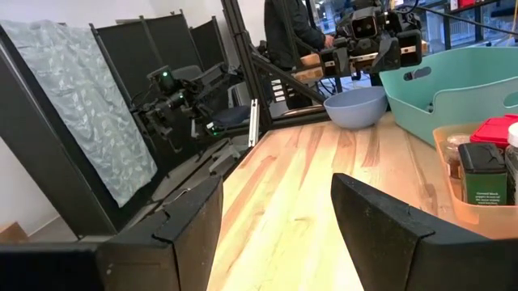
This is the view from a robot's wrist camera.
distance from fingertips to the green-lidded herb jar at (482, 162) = 24.6 centimeters
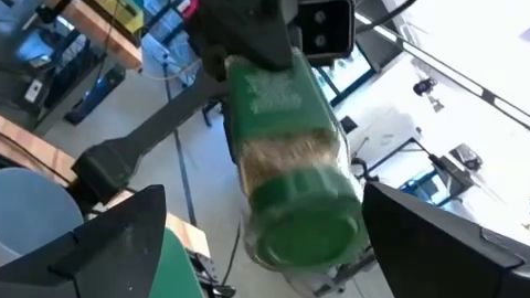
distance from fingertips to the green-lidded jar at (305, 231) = 2.0 centimeters
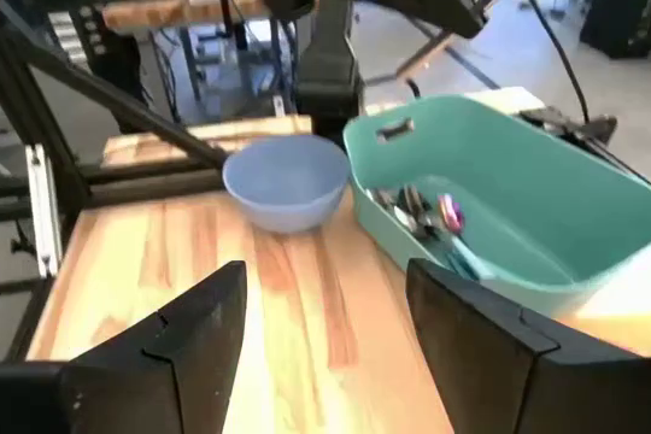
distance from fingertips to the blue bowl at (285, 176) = 42.0 centimeters
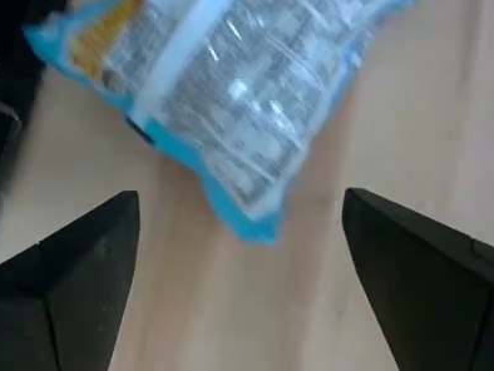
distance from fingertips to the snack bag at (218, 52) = 5.2 centimeters
